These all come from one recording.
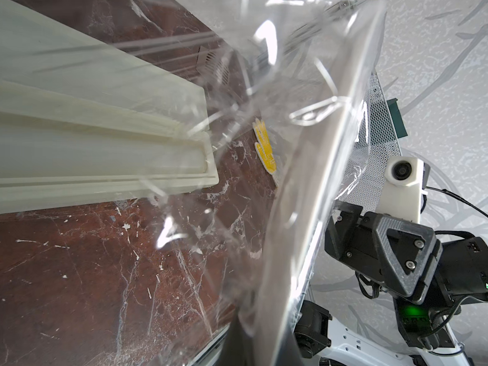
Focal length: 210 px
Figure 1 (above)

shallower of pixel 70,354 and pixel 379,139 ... Pixel 70,354
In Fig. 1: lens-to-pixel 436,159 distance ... 54.3cm
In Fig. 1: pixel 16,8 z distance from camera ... 21.5cm
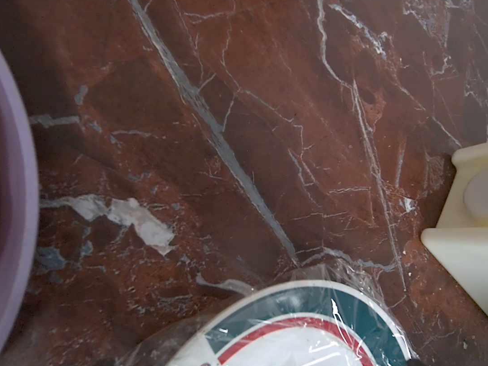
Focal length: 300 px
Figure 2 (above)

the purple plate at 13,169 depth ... 9.9cm
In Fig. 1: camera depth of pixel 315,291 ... 75.6cm
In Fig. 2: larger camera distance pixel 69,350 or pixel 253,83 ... Pixel 253,83
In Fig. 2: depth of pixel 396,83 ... 22.2cm
